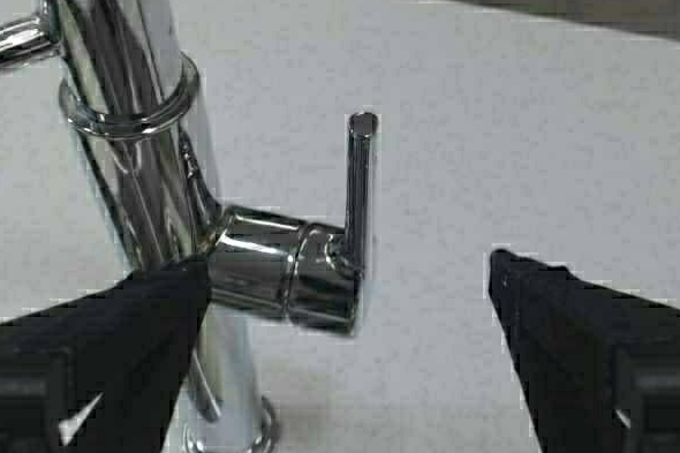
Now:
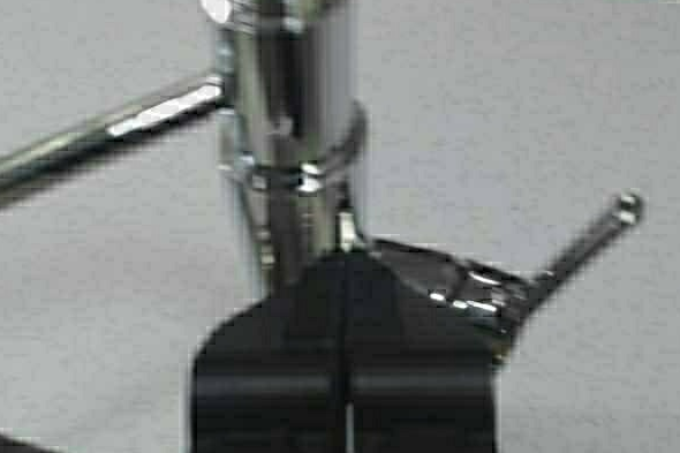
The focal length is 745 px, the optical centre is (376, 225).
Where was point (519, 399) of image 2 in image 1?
[450, 393]
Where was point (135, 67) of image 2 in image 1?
hidden
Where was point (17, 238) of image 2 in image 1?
out of view
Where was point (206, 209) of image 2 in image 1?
hidden
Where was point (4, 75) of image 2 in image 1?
out of view
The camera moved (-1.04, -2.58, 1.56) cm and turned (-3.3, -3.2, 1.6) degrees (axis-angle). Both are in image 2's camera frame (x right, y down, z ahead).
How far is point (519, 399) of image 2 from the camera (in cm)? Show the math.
In image 1: (450, 393)
Lens distortion: small
Without the rotation = (450, 393) rotated by (3.3, 3.2, -1.6) degrees = (495, 347)
Shift in y = 347 - 399 = -52 px
Pixels from centre = 347 - 225 = 122 px
Depth = (focal length × move down - pixels from centre × move ahead) / shift = (745 × (-2.58) - 122 × 1.56) / (-52) = (-1922.1 - 190.32) / (-52) = -2112.42 / (-52) = 40.6 cm
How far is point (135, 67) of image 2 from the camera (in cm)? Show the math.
In image 1: hidden, so can't triangulate
Depth by eye ≈ 54.3 cm
